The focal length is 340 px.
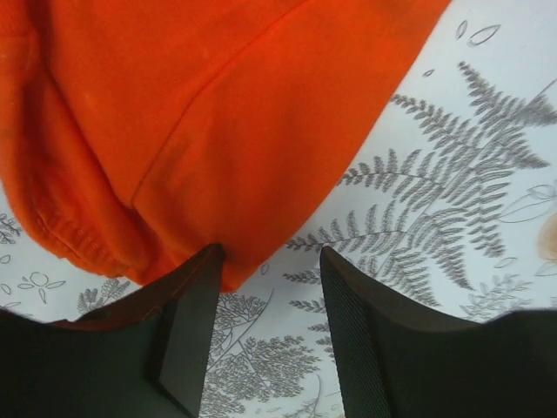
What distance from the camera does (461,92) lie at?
0.123 m

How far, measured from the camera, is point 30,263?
0.152 meters

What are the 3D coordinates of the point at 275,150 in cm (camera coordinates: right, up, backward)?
(0.1, 2.2, -12.1)

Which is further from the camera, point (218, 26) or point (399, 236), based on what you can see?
point (399, 236)

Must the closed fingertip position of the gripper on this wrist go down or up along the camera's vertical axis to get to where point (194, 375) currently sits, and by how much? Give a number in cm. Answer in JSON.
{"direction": "down", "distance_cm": 3.0}

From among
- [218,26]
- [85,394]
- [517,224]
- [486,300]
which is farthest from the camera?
[486,300]

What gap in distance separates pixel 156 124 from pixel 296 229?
0.224 feet

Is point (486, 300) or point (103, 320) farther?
point (486, 300)

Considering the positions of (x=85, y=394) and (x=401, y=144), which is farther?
(x=401, y=144)

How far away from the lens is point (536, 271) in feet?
0.545

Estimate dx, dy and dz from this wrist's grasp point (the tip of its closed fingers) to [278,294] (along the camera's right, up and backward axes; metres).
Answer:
(0.004, -0.022, -0.017)

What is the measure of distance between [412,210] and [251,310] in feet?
0.295

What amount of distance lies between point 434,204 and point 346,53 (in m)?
0.076

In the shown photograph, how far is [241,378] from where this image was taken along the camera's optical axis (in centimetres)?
19.6

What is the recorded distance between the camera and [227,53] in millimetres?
106

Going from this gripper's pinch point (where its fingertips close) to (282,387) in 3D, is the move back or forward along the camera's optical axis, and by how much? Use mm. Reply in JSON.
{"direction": "forward", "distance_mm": 52}

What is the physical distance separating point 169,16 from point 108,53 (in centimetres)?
2.2

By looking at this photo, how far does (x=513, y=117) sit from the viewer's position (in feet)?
0.421

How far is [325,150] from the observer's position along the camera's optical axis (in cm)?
12.3

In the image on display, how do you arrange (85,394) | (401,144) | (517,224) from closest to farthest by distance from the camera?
1. (85,394)
2. (401,144)
3. (517,224)

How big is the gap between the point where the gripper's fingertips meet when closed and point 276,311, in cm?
3.9

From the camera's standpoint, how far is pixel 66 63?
0.102m

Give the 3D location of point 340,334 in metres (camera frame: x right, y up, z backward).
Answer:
(0.021, -0.036, -0.101)

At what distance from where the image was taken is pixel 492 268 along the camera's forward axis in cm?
16.4

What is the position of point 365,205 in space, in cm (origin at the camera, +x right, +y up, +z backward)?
(4.0, 0.3, -14.4)

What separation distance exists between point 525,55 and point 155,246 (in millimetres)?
154
